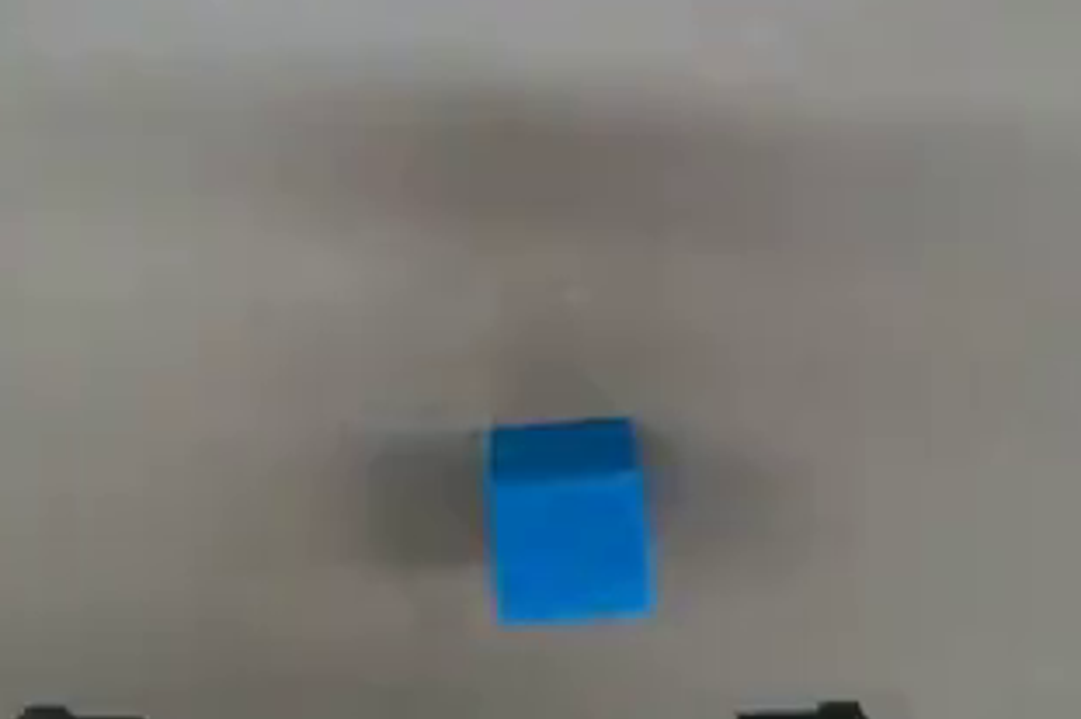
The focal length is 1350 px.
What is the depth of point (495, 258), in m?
0.316
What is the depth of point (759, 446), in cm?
33.1
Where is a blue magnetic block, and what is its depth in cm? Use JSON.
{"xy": [568, 491], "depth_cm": 29.9}
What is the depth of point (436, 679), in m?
0.349
